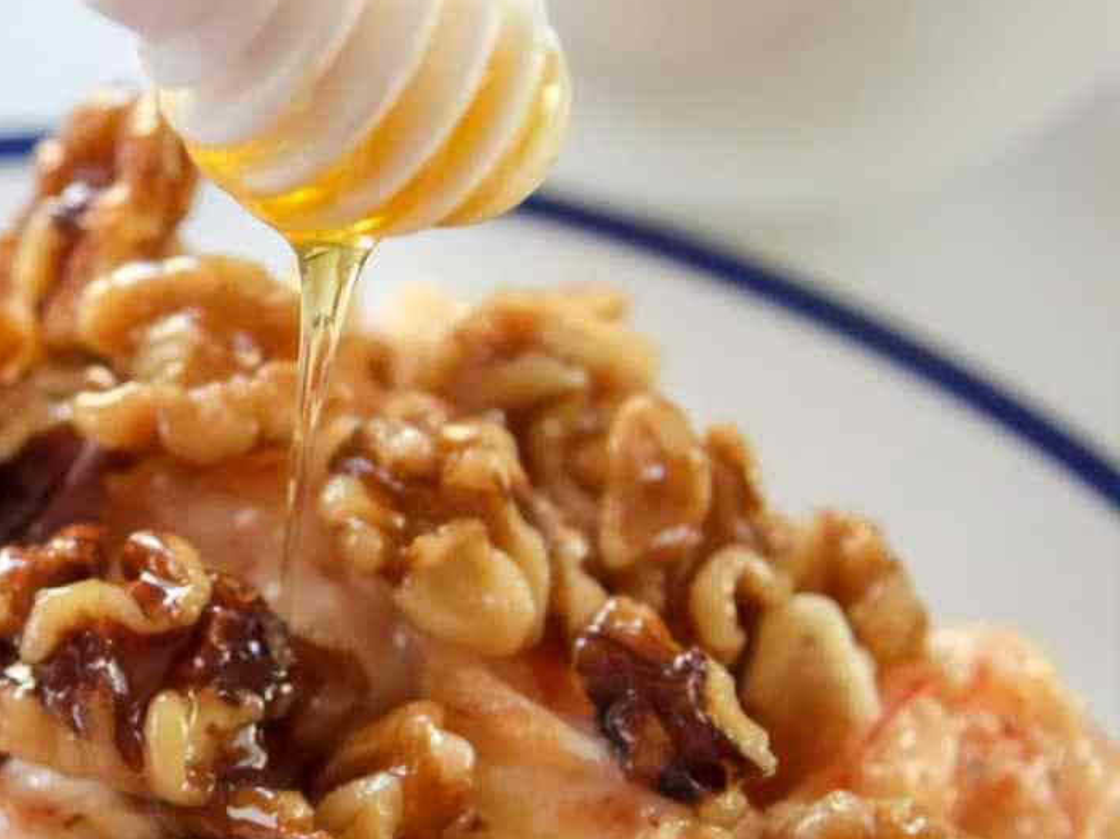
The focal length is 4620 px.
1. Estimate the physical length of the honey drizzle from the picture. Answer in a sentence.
That's around 3.2 cm.
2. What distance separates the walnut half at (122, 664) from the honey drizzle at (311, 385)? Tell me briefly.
Around 3.0 cm.
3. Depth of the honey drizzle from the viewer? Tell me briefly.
38.6 cm.
